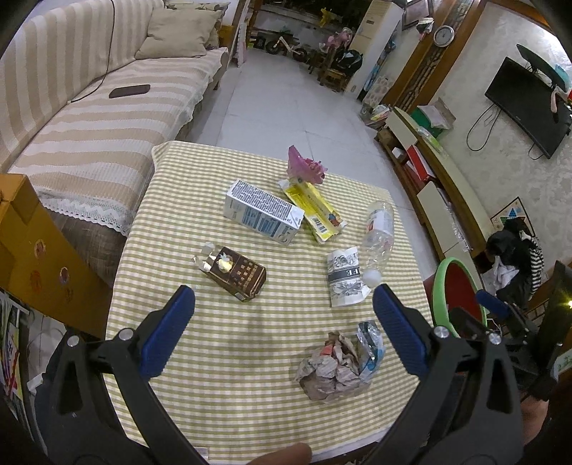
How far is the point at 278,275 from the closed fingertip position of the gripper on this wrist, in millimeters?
172

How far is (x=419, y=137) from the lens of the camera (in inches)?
52.89

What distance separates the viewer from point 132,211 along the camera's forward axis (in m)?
0.355

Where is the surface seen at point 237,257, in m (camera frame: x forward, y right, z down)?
(0.269, -0.059, 0.040)

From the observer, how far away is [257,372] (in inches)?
8.36

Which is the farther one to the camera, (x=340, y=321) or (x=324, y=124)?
(x=324, y=124)

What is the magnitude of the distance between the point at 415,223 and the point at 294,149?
134.6 cm

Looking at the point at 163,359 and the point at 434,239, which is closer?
the point at 163,359

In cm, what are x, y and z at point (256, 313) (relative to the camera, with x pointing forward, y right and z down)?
(25.7, -3.5, 11.1)

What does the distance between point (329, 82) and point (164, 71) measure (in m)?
2.523

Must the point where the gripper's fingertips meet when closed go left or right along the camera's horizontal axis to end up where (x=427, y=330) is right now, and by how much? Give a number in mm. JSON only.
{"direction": "right", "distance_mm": 58}

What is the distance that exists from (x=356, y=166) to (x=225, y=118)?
950 mm

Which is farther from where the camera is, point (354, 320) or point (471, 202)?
point (471, 202)

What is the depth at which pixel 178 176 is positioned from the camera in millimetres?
338

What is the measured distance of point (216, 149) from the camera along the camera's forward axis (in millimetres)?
406

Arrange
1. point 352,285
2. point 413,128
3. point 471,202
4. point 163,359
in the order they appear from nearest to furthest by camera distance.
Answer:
1. point 163,359
2. point 352,285
3. point 471,202
4. point 413,128

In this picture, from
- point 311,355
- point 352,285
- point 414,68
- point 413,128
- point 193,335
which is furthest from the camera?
point 414,68

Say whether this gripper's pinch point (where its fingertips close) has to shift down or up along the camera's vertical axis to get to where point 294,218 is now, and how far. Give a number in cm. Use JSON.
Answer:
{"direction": "up", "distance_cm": 4.3}

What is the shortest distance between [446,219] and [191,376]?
1454mm

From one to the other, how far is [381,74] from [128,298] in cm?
333.8

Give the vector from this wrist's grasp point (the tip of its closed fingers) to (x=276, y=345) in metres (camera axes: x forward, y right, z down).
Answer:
(0.109, -0.010, 0.112)

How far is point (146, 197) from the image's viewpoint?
292mm

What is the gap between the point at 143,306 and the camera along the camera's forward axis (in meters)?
0.208

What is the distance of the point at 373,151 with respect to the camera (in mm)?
1728

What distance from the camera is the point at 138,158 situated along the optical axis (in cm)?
40.2

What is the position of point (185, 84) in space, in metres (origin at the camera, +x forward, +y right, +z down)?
(0.685, -0.395, -0.559)

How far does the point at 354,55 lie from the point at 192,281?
314.5 cm
